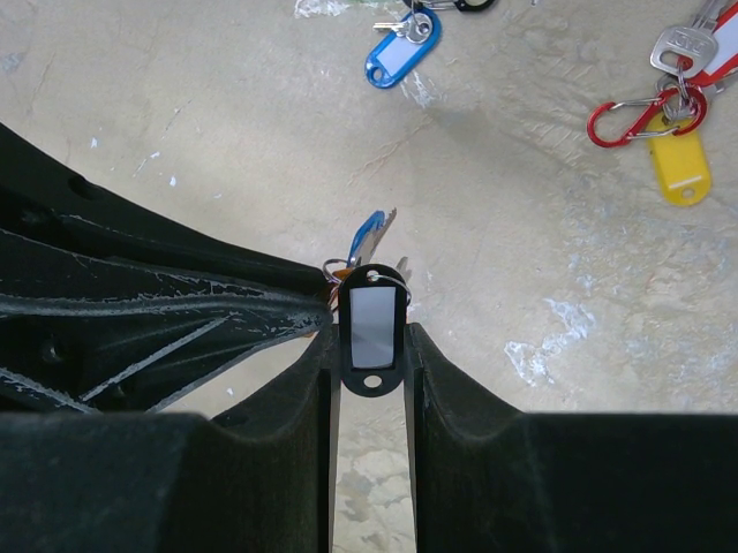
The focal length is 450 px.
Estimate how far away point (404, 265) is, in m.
0.29
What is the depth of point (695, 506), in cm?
3.0
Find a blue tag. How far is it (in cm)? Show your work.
Position in the image: (396, 54)
Opposite edges: (389, 35), (417, 62)
Size in pixels = √((417 − 389)² + (62 − 35)²) = 39 px
Actual size ≈ 2.2 cm
Distance from the camera = focal length × actual size / size in pixels = 450 × 2.2 / 39 = 25.4 cm
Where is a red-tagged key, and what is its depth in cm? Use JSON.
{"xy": [716, 68], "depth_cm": 20.8}
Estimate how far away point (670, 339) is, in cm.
25.3
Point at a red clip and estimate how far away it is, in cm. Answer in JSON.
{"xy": [698, 98], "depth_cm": 21.0}
